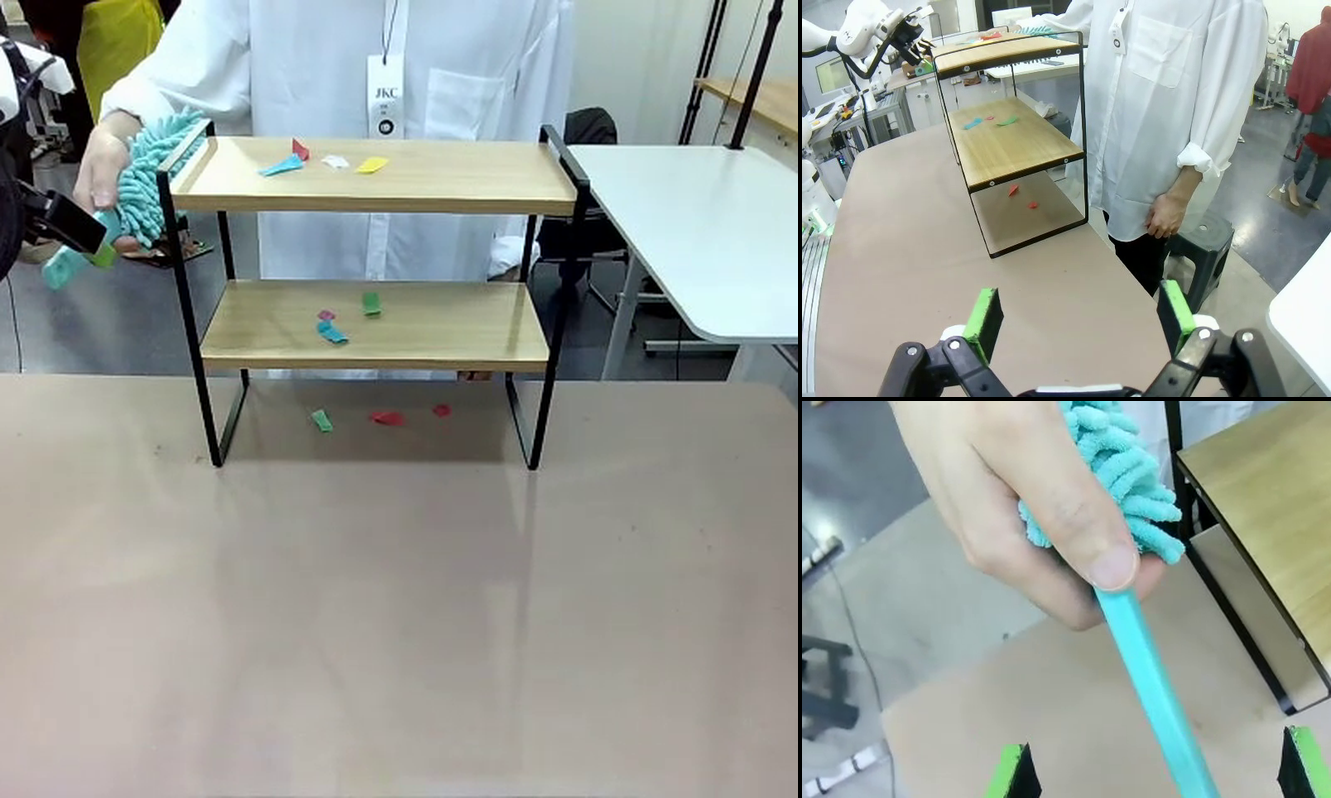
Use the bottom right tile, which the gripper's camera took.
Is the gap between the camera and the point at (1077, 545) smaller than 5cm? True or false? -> False
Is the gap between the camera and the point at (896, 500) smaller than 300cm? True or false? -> True
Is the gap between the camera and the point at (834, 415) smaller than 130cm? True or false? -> False
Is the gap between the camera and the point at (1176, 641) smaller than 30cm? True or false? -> False
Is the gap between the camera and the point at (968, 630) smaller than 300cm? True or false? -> True
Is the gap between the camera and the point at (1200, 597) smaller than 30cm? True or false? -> False
